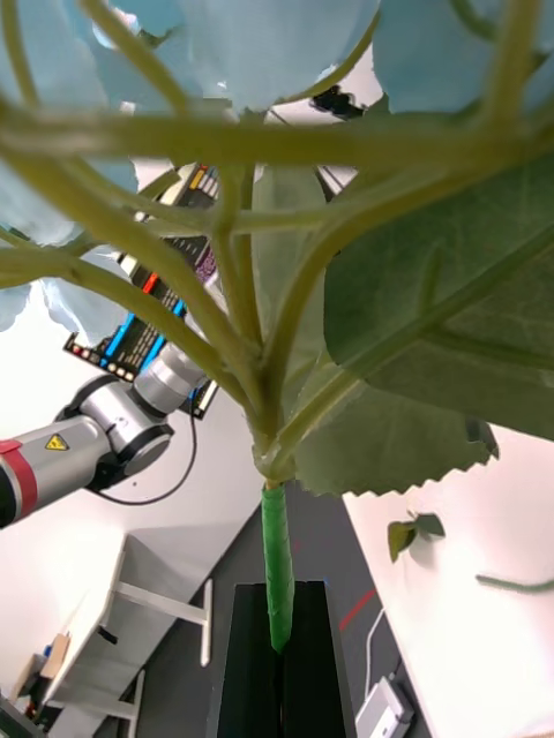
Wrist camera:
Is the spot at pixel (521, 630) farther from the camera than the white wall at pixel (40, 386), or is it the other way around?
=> the white wall at pixel (40, 386)
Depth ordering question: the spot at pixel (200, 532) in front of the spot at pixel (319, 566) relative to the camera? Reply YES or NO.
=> NO
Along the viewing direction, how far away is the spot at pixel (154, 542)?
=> about 2.99 metres
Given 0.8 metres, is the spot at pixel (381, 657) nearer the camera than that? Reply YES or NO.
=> NO
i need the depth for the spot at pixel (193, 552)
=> about 3.08 metres
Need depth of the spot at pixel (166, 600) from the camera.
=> about 2.86 metres
